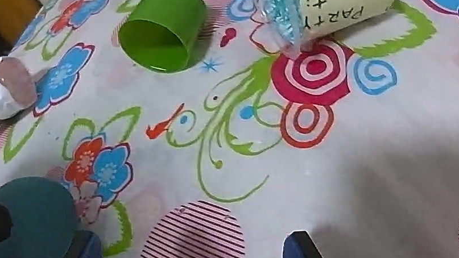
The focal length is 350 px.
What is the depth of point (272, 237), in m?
0.15
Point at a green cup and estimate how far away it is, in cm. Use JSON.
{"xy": [158, 45], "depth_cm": 25.9}
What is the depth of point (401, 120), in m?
0.14
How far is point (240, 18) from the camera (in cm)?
24.4
